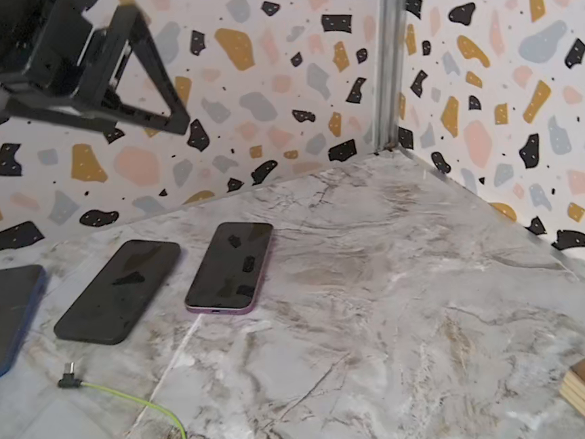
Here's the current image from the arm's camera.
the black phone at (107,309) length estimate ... 6 inches
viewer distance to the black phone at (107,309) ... 18 inches
